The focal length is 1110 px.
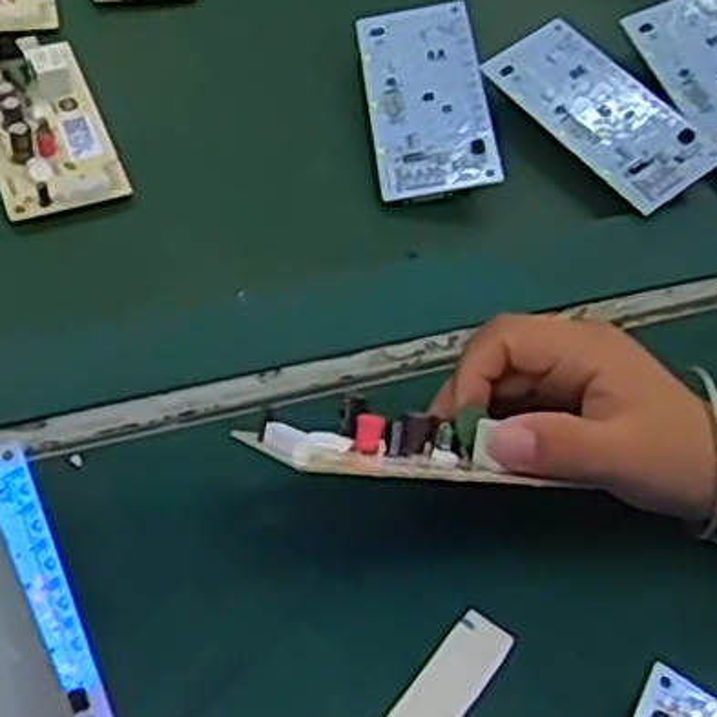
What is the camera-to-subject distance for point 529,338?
0.383 m

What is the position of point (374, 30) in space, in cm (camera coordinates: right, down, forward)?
(0.8, -16.5, 55.1)

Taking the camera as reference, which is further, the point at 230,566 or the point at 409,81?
the point at 409,81

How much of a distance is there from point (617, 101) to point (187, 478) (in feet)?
0.931

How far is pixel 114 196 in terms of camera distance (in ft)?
1.592

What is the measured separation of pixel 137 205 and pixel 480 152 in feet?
0.519

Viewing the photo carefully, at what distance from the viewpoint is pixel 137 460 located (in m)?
0.419

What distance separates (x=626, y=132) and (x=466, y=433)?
214mm

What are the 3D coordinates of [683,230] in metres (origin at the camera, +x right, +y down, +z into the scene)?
(0.149, -0.059, 0.515)

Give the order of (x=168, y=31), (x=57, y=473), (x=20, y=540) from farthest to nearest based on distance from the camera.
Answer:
(x=168, y=31) → (x=57, y=473) → (x=20, y=540)

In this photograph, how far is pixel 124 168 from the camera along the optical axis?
498 mm

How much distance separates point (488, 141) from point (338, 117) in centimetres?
7.6

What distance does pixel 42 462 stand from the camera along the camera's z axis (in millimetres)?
413

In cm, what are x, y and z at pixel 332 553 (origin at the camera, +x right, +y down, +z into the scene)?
(-0.9, 7.0, 40.2)

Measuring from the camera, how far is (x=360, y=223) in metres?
0.508

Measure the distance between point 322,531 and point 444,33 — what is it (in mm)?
271

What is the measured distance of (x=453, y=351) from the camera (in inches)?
18.14

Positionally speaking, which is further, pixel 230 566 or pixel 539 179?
pixel 539 179

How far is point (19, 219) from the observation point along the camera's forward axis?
1.567 feet

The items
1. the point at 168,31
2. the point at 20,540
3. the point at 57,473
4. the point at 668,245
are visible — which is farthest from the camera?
the point at 168,31

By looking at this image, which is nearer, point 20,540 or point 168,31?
point 20,540

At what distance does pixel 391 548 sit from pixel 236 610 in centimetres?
6.0

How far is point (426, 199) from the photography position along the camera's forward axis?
0.509m
